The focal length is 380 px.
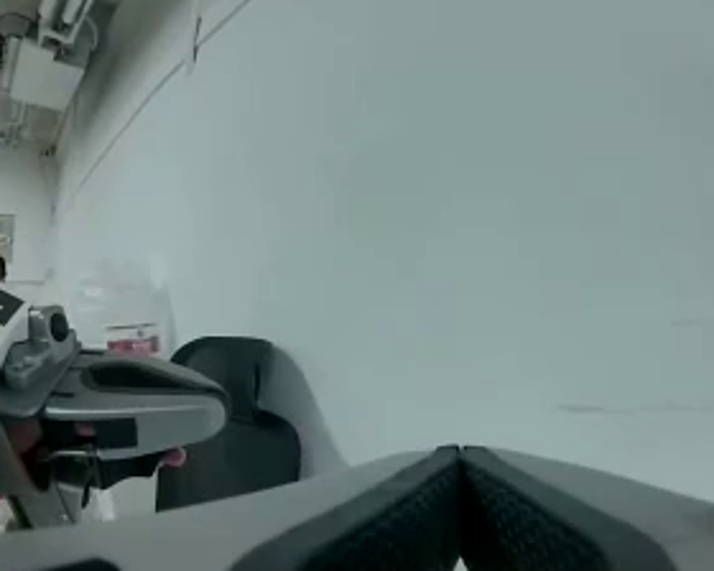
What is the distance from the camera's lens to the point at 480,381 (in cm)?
54.2

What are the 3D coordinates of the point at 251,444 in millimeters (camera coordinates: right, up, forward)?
(-228, -328, 791)

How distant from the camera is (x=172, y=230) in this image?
1.312 m

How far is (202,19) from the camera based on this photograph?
1.267 metres

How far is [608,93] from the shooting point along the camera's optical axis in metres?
0.394

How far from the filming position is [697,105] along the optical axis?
1.037 ft

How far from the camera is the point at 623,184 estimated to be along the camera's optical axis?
39.0 centimetres

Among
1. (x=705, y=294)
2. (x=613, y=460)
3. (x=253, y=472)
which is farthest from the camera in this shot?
(x=253, y=472)

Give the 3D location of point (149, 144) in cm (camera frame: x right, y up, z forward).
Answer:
(-89.4, 57.3, 154.7)

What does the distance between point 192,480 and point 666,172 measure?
1094 mm

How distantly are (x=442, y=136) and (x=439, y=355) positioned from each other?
13.78 inches

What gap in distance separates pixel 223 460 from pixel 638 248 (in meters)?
0.890

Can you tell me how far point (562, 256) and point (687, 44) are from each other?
0.332 metres

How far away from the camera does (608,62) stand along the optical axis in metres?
0.388

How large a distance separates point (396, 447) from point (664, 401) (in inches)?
17.59

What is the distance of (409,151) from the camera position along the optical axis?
0.619 m

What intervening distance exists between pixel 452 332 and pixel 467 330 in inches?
1.06

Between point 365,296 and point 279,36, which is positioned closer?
point 365,296

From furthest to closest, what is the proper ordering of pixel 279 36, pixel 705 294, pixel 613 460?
pixel 279 36 > pixel 613 460 > pixel 705 294

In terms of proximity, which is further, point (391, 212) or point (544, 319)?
point (391, 212)

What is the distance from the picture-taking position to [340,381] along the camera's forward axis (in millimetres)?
753

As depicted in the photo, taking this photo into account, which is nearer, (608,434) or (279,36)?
(608,434)

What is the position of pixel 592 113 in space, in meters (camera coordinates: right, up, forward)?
(0.299, 0.229, 0.410)
